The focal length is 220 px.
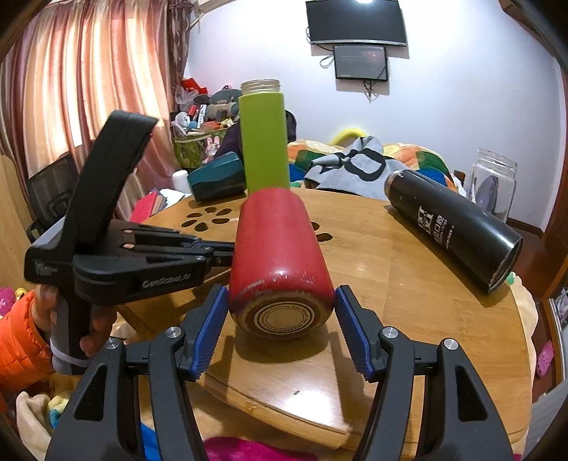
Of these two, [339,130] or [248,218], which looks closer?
[248,218]

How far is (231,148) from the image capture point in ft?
3.273

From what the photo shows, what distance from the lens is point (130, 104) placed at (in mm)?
1253

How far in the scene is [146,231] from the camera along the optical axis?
0.158m

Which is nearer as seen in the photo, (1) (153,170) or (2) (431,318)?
(2) (431,318)

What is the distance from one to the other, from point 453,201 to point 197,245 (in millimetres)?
254

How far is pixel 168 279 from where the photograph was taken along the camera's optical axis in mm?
109

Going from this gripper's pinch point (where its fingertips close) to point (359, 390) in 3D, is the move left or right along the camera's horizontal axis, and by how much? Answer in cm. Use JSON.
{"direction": "right", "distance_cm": 4.5}

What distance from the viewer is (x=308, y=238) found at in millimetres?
126

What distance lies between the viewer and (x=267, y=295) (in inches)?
3.77

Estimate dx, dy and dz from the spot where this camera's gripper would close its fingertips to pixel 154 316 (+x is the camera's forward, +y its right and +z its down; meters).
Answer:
(0.018, -0.101, 0.029)

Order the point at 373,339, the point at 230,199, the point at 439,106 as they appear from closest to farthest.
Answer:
the point at 373,339 → the point at 230,199 → the point at 439,106

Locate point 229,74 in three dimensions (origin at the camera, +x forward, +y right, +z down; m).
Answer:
(1.638, -0.466, -1.530)

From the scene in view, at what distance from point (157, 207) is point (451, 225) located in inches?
35.62

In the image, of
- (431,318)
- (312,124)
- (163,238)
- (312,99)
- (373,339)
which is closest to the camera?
(373,339)

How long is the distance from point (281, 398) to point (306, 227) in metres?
0.103

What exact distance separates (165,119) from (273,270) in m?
2.145

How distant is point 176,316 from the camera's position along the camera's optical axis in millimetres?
149

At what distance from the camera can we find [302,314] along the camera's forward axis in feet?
0.352

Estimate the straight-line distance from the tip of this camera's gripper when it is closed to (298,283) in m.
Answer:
0.037

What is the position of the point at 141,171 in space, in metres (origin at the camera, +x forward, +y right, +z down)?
(1.494, -1.130, -0.523)

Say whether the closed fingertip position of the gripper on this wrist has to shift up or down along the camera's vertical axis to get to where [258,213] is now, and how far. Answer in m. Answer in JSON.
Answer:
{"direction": "up", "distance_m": 0.051}

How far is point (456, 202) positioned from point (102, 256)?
0.290 m

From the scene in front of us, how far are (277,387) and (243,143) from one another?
28.0cm

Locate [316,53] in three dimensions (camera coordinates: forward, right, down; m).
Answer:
(1.267, 0.293, -1.436)

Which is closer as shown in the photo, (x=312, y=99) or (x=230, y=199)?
(x=230, y=199)

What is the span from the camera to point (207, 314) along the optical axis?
0.087 m
